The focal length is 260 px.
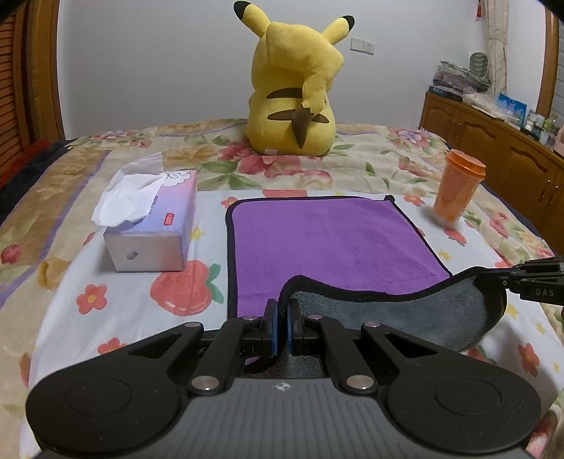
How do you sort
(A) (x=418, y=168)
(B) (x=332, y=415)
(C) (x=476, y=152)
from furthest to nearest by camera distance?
(C) (x=476, y=152) → (A) (x=418, y=168) → (B) (x=332, y=415)

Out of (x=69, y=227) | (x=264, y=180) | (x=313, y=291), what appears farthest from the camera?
(x=264, y=180)

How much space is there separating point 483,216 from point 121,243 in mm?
725

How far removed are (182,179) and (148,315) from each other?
0.185 m

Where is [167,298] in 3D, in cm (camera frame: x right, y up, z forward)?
(-11.8, -5.5, 24.3)

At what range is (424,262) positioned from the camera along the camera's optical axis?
1.057 ft

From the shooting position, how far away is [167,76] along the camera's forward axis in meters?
1.167

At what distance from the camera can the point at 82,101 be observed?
107.5cm

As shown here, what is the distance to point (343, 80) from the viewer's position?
1.400 metres

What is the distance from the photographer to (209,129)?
2.424ft

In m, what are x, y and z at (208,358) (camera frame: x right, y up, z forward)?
(-0.022, -0.033, 0.070)

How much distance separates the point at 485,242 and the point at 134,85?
1.737 metres

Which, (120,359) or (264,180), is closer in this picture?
(120,359)

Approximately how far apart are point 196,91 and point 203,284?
143.5cm

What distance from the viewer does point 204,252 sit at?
304 millimetres

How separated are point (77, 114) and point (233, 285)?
5.771 feet

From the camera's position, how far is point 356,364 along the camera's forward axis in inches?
2.63

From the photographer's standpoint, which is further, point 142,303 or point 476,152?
point 476,152

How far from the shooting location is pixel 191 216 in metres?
0.325

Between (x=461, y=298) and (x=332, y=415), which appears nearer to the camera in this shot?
(x=332, y=415)

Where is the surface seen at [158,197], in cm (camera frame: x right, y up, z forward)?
(-14.7, 5.5, 27.5)

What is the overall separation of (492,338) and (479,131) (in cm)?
148.4

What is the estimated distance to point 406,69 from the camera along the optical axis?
4.475 ft
